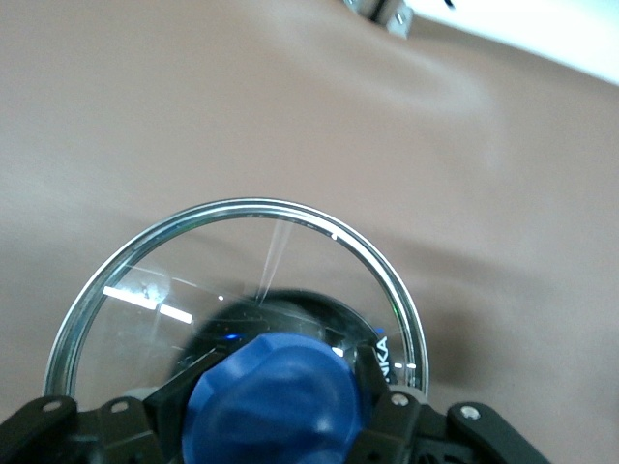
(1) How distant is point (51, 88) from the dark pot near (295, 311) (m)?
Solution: 0.312m
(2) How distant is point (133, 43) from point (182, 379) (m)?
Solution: 0.348m
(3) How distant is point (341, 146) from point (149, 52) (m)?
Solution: 0.206m
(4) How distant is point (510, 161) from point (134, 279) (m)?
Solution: 0.391m
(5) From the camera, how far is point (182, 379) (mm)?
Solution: 127mm
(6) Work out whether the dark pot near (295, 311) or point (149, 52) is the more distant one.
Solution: Point (149, 52)
